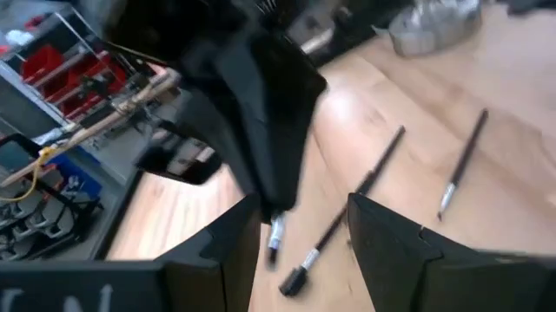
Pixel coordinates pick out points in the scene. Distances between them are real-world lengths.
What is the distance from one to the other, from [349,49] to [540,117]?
38.2 cm

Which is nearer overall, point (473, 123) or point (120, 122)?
point (473, 123)

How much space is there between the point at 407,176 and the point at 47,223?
3314mm

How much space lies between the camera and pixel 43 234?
2.799 meters

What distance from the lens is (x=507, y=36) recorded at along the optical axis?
358 millimetres

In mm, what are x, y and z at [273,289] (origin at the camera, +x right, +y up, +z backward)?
(-7, -124, -264)

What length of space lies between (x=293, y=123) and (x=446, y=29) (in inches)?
15.32

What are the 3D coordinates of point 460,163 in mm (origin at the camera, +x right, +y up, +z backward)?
(167, -4, -259)

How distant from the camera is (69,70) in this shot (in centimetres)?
427.1

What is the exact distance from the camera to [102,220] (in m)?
2.892

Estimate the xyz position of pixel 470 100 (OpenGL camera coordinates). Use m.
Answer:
(0.212, 0.065, -0.310)

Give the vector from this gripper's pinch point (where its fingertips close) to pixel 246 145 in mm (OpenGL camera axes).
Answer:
(-26, 26, -24)

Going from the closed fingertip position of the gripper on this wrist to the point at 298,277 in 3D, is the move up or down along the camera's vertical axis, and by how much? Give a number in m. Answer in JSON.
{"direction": "down", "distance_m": 0.088}

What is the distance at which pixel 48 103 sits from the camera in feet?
14.025

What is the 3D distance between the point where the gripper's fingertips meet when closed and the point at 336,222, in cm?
18.2

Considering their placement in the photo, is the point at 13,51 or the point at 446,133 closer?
the point at 446,133

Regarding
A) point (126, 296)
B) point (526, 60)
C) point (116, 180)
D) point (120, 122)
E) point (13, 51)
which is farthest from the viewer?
point (13, 51)

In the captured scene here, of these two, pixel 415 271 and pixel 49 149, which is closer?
pixel 415 271

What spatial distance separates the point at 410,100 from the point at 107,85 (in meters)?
3.022

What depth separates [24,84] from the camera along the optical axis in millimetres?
4144

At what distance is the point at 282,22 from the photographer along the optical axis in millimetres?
145

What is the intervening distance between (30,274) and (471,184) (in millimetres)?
285

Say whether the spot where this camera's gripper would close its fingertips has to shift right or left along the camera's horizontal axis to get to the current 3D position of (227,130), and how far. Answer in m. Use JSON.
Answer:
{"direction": "left", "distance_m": 0.036}

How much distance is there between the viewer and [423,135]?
309mm

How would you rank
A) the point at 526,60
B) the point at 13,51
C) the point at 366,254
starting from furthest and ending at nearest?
the point at 13,51 → the point at 526,60 → the point at 366,254

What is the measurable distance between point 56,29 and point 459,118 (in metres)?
5.480

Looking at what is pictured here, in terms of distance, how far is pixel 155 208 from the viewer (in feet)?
1.624
